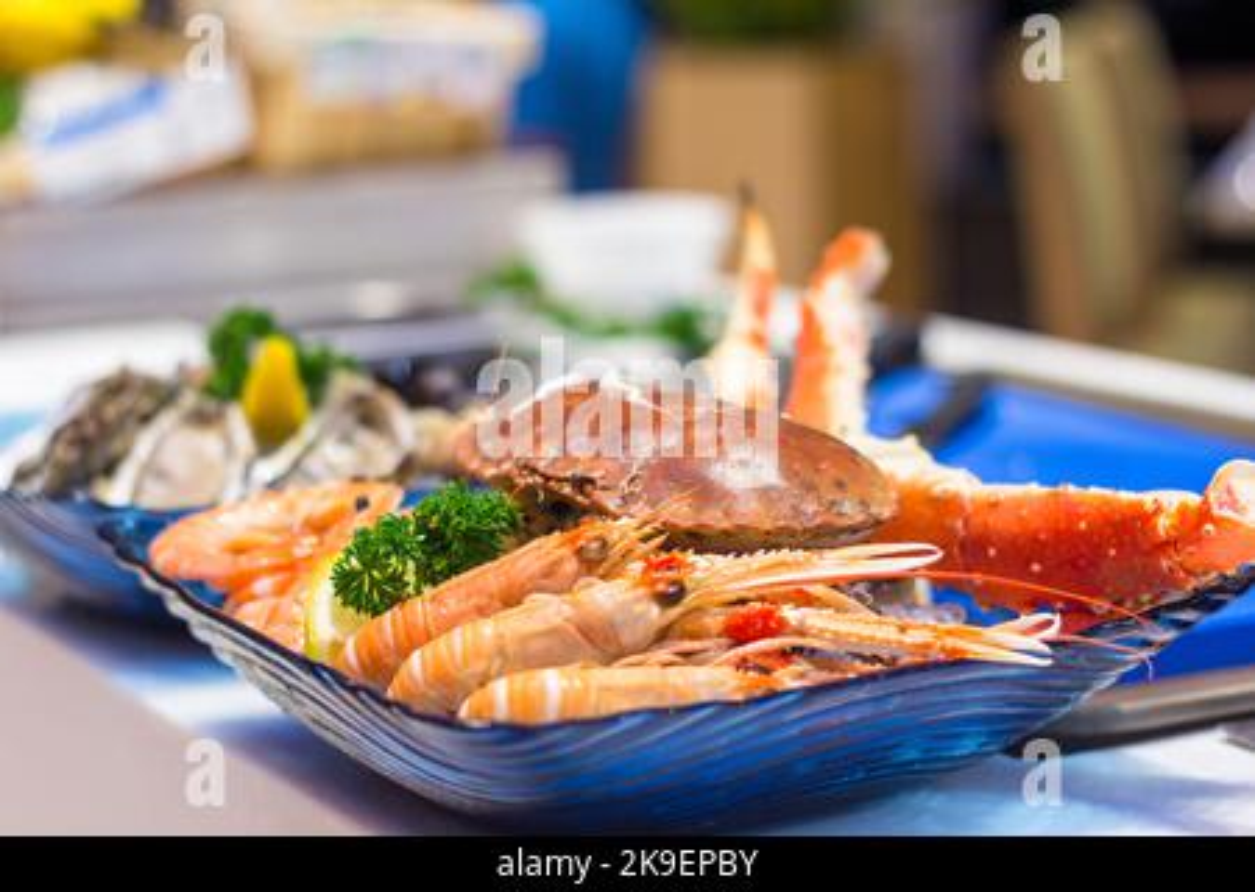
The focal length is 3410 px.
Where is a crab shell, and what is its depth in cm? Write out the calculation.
Position in the image: (679, 478)
Opposite edges: (455, 439), (891, 500)
Span in the image = √((891 - 455)² + (500 - 439)²) = 440 px
Real span ≈ 14.9 cm
Depth = focal length × real span / span in the image = 3410 × 14.9 / 440 = 115.5 cm
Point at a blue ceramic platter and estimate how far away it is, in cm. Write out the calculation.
Position in the image: (679, 740)
Opposite edges: (118, 556), (1222, 606)
Span in the image = √((1222 - 118)² + (606 - 556)²) = 1105 px
Real span ≈ 36.1 cm
Depth = focal length × real span / span in the image = 3410 × 36.1 / 1105 = 111.4 cm
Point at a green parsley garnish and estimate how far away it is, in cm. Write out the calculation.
Position in the image: (422, 547)
Opposite edges: (336, 589), (511, 503)
Span in the image = √((511 - 336)² + (589 - 503)²) = 195 px
Real span ≈ 6.8 cm
Depth = focal length × real span / span in the image = 3410 × 6.8 / 195 = 118.9 cm
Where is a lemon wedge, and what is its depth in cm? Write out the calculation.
Position in the image: (274, 391)
Opposite edges: (271, 447), (277, 335)
Span in the image = √((277 - 271)² + (447 - 335)²) = 112 px
Real span ≈ 4.7 cm
Depth = focal length × real span / span in the image = 3410 × 4.7 / 112 = 143.1 cm
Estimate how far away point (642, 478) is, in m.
1.159
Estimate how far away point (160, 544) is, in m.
1.282
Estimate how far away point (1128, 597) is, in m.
1.163
